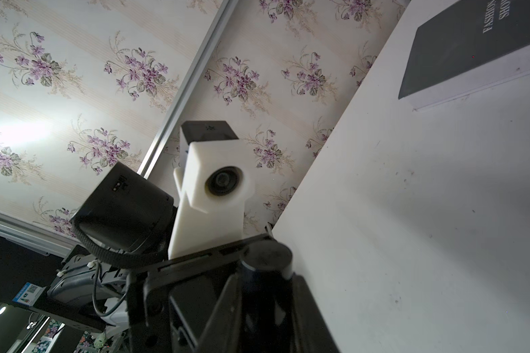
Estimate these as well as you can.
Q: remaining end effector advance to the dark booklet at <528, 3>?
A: The dark booklet at <528, 3> is 26.7 centimeters ahead.
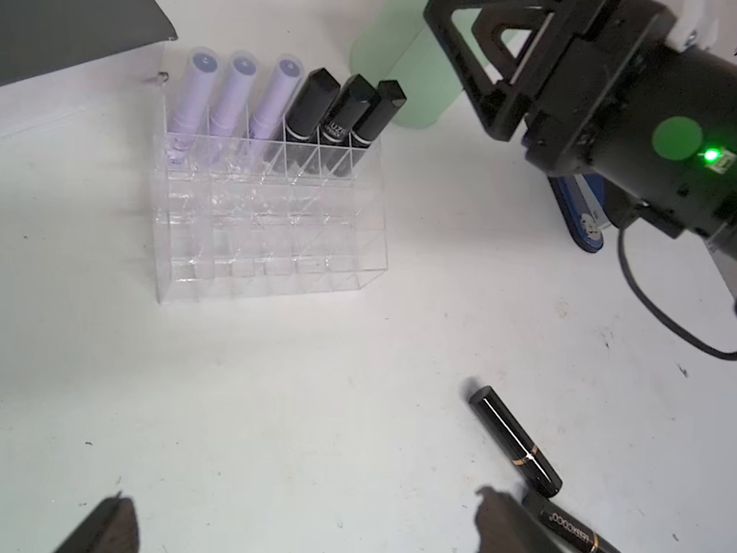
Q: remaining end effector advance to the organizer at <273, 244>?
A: The organizer at <273, 244> is 24.4 centimeters ahead.
